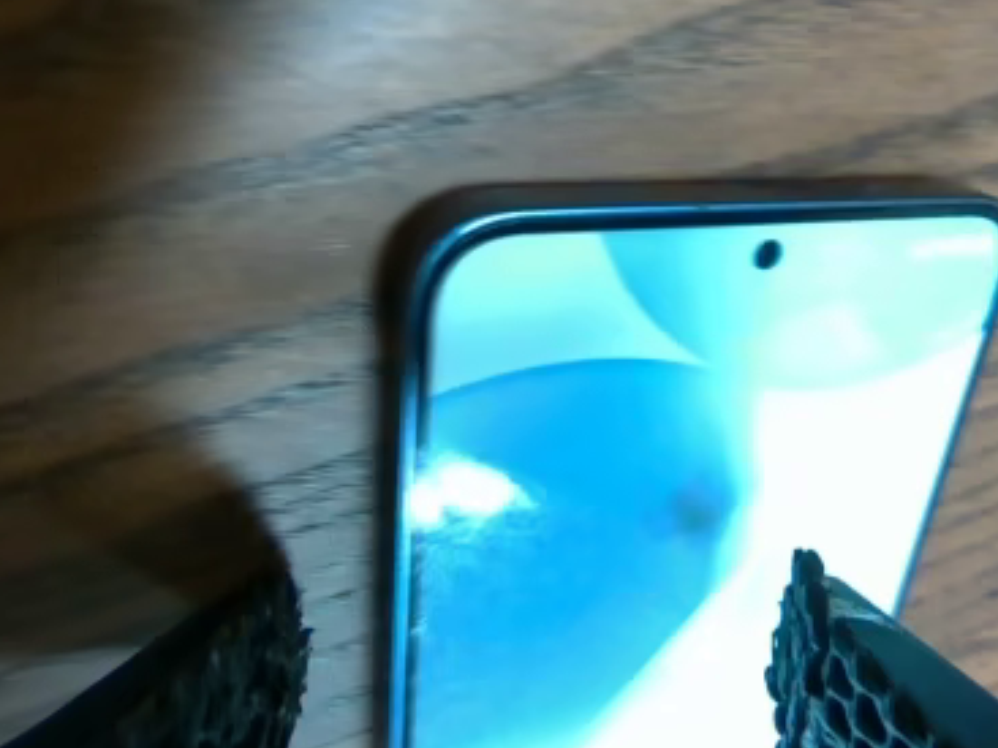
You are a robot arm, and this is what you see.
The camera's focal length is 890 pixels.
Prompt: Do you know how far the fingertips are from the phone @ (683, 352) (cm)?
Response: The gap is 3.2 centimeters.

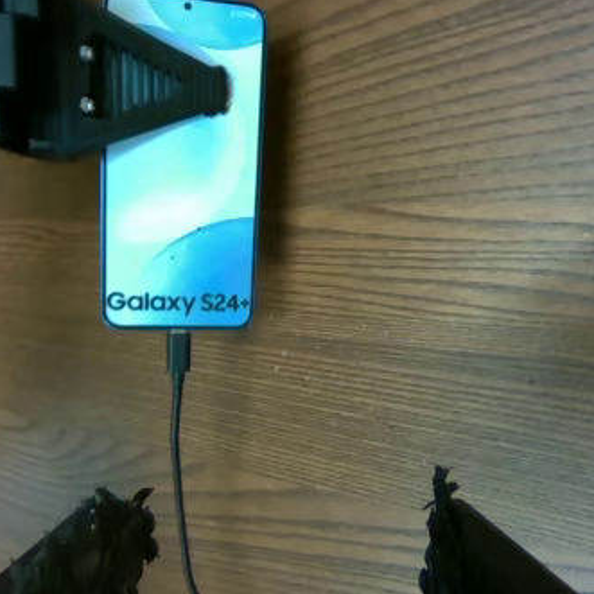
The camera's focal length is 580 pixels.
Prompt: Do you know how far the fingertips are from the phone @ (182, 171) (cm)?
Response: The gap is 21.6 centimeters.

